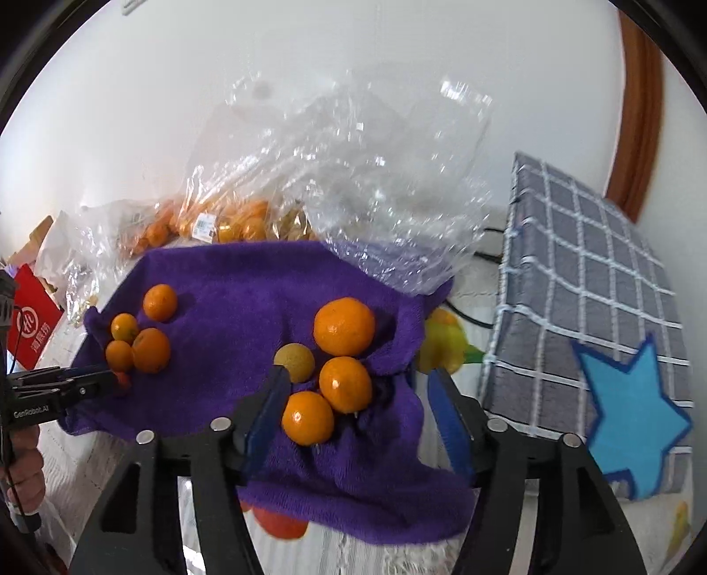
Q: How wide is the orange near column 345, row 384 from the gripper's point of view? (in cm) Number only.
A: 3.2
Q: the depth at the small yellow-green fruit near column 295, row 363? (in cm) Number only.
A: 17.2
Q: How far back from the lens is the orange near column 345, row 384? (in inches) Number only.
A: 6.1
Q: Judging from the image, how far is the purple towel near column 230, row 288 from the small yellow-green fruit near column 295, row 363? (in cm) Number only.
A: 13.7
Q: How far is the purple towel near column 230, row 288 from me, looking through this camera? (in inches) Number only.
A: 10.2
